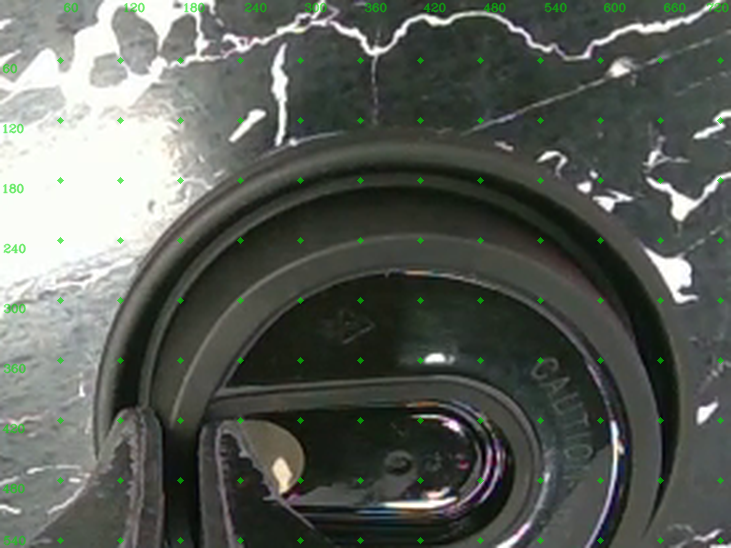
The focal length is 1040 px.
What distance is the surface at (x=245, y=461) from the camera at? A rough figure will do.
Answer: About 12cm.
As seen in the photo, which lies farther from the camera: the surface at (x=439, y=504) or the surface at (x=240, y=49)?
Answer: The surface at (x=240, y=49).
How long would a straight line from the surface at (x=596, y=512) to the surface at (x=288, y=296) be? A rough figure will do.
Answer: About 6cm.
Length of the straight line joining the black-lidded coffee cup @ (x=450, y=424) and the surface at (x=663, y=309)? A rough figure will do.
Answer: About 3cm.
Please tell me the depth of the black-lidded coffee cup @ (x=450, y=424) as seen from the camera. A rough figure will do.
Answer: About 15cm.
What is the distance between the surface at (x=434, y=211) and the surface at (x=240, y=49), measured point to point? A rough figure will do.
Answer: About 13cm.
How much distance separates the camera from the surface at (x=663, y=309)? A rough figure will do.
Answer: About 16cm.
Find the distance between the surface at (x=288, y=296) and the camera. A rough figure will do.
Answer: About 14cm.
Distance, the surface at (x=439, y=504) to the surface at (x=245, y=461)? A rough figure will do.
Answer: About 4cm.
